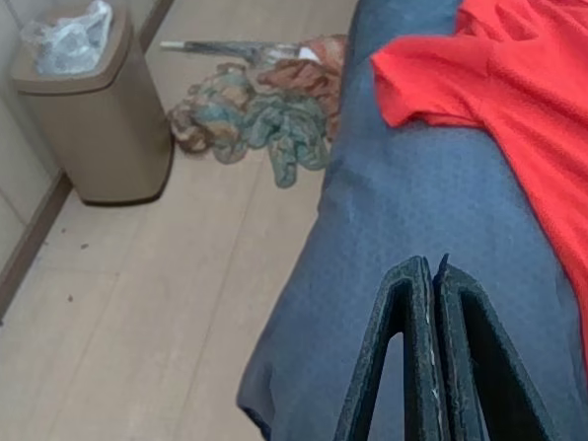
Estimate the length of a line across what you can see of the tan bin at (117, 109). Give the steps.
Actual size: about 23.1 cm
Opposite edges: (45, 139), (157, 93)
Apparent size = sqrt((157 - 45)^2 + (139 - 93)^2) = 121 px
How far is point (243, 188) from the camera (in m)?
1.370
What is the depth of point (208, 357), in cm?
112.0
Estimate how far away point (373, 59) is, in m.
0.522
